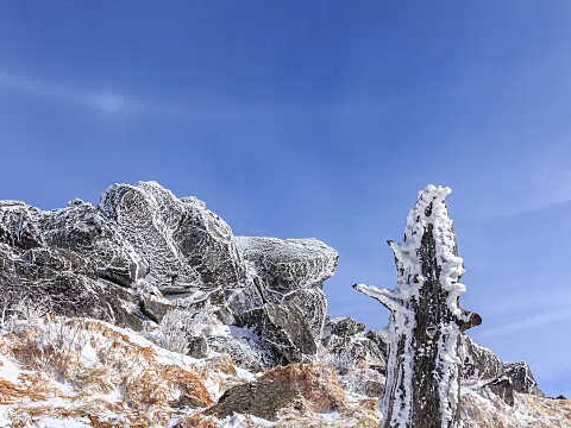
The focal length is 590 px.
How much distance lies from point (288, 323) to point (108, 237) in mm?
5371

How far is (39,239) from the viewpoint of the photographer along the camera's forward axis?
1505 cm

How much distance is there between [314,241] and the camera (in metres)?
22.7

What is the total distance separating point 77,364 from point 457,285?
17.0 ft

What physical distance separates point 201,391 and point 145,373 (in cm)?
83

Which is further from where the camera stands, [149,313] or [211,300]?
[211,300]

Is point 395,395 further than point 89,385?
No

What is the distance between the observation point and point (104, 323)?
989cm

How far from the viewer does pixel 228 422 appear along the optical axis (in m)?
6.94

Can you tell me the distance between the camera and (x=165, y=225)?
737 inches

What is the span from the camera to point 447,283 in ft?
19.1

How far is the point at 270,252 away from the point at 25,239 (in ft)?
28.2

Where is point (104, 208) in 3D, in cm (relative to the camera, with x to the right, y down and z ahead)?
(-552, -16, 1799)

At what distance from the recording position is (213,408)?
7.35 metres

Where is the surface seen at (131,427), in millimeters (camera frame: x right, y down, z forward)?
(-1748, 2425, 6701)

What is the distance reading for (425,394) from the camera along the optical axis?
5.70 metres

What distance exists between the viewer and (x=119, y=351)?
29.2 feet

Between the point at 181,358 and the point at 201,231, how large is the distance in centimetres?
914

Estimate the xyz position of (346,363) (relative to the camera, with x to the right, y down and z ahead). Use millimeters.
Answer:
(1281, 3120, 12274)

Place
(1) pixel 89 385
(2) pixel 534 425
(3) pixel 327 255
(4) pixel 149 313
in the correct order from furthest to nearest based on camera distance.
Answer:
(3) pixel 327 255 → (4) pixel 149 313 → (2) pixel 534 425 → (1) pixel 89 385

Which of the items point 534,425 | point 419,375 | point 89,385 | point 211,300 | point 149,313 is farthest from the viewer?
point 211,300

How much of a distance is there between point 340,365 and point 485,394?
2.99m
